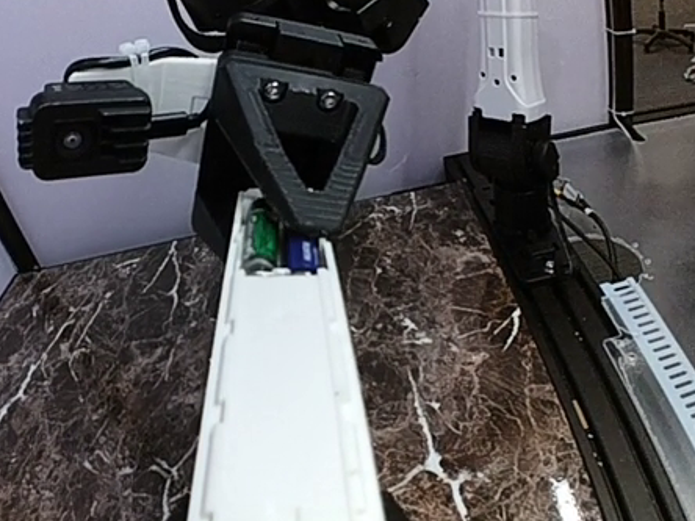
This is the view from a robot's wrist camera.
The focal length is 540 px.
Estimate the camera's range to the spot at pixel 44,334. approximately 62.0 cm
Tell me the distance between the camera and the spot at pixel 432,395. approximately 44.8 cm
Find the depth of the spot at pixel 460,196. approximately 69.2 cm
